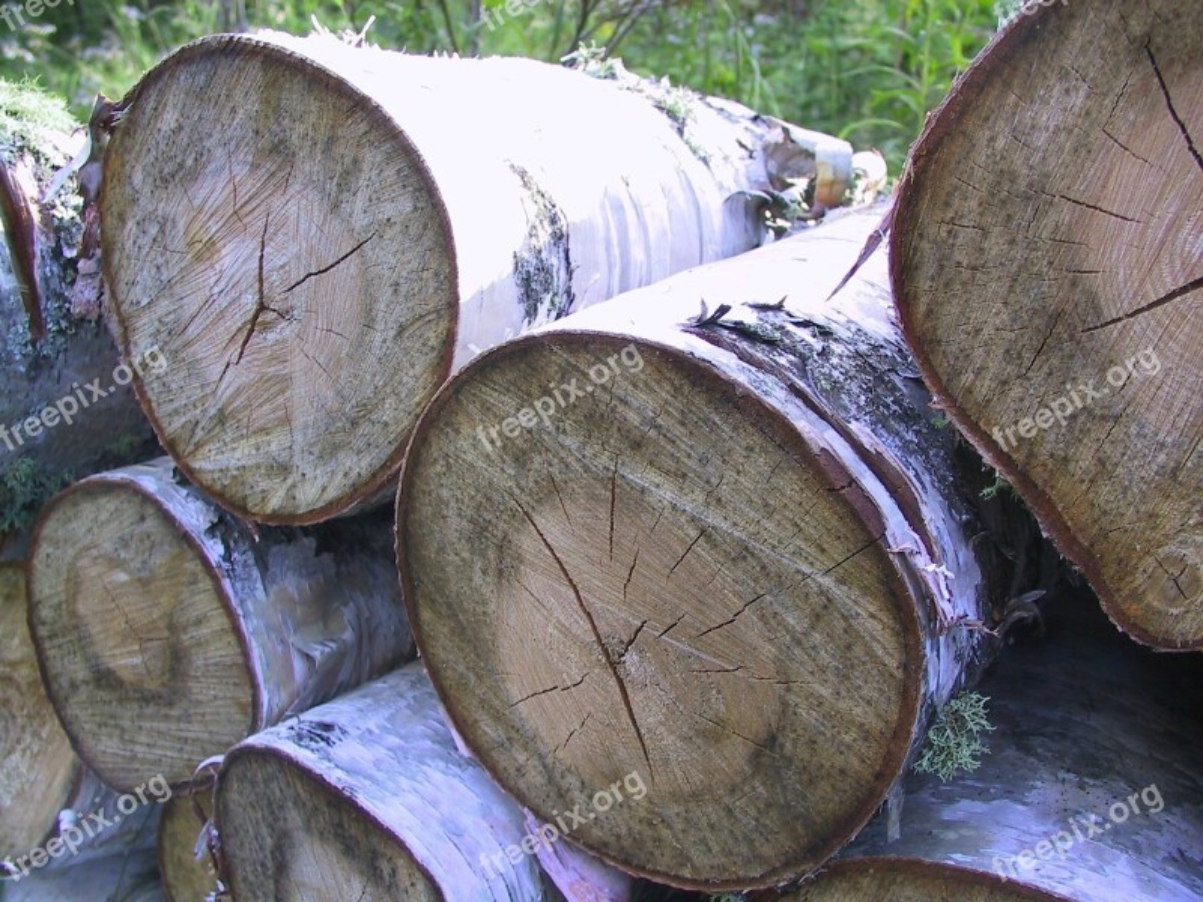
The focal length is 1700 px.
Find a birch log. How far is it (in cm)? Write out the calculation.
Pixel: (393, 239)
Endpoints: (116, 317), (844, 143)
Size in the image = √((844 - 116)² + (317 - 143)²) = 749 px
Actual size ≈ 42.0 cm
Depth = focal length × actual size / size in the image = 1700 × 42.0 / 749 = 95.3 cm
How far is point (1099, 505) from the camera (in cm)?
75.1
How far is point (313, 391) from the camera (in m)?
0.943
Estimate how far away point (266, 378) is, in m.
0.963
